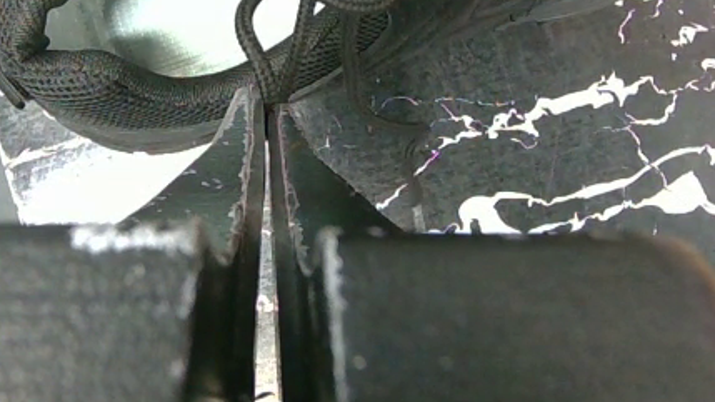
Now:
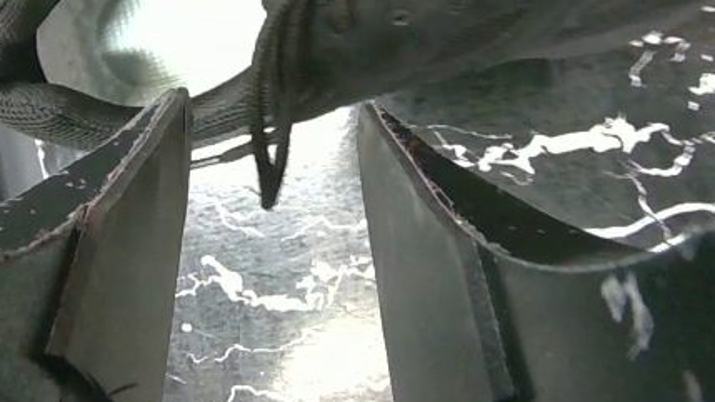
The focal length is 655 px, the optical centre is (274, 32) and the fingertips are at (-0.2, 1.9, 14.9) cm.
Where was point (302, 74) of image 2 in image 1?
[381, 17]
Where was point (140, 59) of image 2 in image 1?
[154, 42]
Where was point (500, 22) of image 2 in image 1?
out of view
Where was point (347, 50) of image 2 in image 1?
out of view
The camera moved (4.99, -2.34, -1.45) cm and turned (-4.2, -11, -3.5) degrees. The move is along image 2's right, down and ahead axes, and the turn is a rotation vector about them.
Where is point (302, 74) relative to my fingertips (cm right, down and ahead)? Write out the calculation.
Same point in image 1: (381, 17)
Lens distortion: small
With the camera's turn undone = (381, 17) rotated by (4.2, 11, 3.5) degrees = (519, -22)
Shift in x = 519 - 302 = 217 px
Pixels from centre = 519 - 274 = 245 px
Depth = (focal length * move right - pixels from centre * move ahead) / shift = (655 * 4.99 - 245 * (-1.45)) / 217 = (3268.45 - (-355.25)) / 217 = 3623.7 / 217 = 16.7 cm
Right of the camera = (x - centre x) * depth / focal length = (302 - 274) * 16.7 / 655 = 0.7 cm
Down from the camera = (y - centre y) * depth / focal length = (74 - 32) * 16.7 / 655 = 1.1 cm
From the fingertips = (right, down, depth) - fingertips = (0.7, 1.1, 16.7) - (-0.2, 1.9, 14.9) = (0.9, -0.8, 1.8) cm
If I closed now, would that point be between the fingertips? no
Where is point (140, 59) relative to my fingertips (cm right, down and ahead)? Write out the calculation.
Same point in image 1: (154, 42)
Lens distortion: small
With the camera's turn undone = (154, 42) rotated by (4.2, 11, 3.5) degrees = (282, -9)
Shift in x = 282 - 140 = 142 px
Pixels from centre = 282 - 274 = 8 px
Depth = (focal length * move right - pixels from centre * move ahead) / shift = (655 * 4.99 - 8 * (-1.45)) / 142 = (3268.45 - (-11.6)) / 142 = 3280.05 / 142 = 23.1 cm
Right of the camera = (x - centre x) * depth / focal length = (140 - 274) * 23.1 / 655 = -4.7 cm
Down from the camera = (y - centre y) * depth / focal length = (59 - 32) * 23.1 / 655 = 1.0 cm
From the fingertips = (right, down, depth) - fingertips = (-4.7, 1.0, 23.1) - (-0.2, 1.9, 14.9) = (-4.5, -0.9, 8.2) cm
If I closed now, would that point be between the fingertips? no
